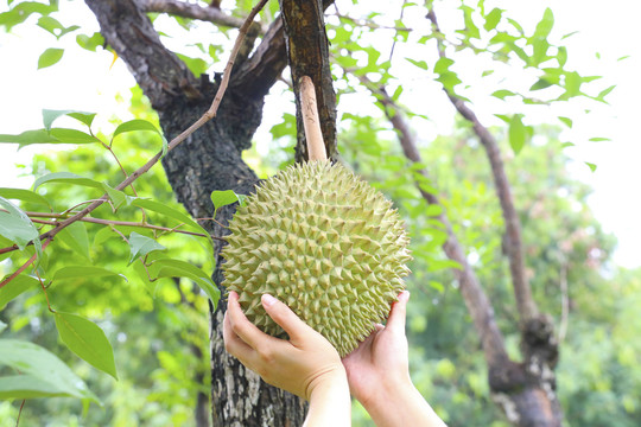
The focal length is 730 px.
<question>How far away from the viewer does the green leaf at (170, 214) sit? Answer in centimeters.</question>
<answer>about 77.7 cm</answer>
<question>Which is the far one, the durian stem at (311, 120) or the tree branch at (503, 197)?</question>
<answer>the tree branch</answer>
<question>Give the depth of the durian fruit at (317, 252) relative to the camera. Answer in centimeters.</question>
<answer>about 83.1 cm</answer>
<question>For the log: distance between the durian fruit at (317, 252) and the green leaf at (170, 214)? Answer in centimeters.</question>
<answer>about 17.2 cm</answer>
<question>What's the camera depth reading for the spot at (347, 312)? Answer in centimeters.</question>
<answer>about 84.0 cm</answer>
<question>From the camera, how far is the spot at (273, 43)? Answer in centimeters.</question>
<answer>about 109.3 cm</answer>
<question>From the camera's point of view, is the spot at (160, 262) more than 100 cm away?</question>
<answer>no</answer>
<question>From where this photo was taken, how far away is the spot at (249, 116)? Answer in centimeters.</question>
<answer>about 123.4 cm</answer>
